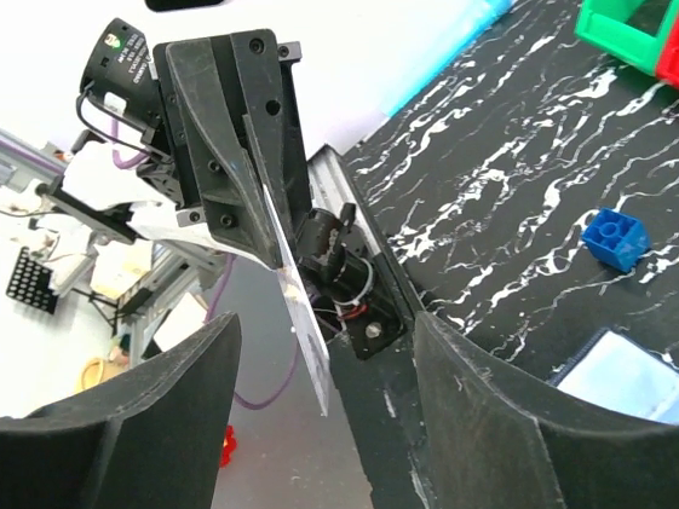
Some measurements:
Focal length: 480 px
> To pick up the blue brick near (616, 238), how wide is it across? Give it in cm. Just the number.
4.9
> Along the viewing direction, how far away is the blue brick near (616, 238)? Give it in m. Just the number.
0.380
